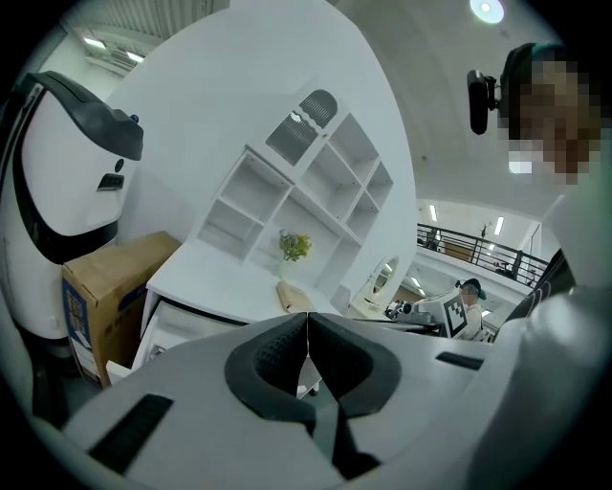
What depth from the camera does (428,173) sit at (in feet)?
13.367

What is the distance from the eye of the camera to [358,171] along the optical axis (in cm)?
106.4

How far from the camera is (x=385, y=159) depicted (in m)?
1.344

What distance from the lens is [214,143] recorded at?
66.6 cm

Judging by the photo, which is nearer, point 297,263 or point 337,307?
point 297,263

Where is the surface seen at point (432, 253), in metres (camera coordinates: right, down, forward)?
(4.251, 0.314, 3.953)

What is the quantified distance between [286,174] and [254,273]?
0.552m

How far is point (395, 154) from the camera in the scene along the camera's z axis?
1416 millimetres

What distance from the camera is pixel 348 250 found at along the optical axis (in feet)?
3.953

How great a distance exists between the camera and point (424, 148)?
359.1 cm

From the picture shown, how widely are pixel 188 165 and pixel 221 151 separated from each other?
0.207m

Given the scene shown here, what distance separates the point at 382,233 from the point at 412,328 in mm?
1650

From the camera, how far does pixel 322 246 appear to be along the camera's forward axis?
4.061ft

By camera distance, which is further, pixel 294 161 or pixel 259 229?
pixel 259 229

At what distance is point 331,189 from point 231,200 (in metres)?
0.755

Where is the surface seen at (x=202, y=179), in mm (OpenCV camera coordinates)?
(-611, -377, 695)

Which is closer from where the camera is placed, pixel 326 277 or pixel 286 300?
pixel 286 300

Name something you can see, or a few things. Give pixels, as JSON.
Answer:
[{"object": "drawer", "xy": [167, 330]}]
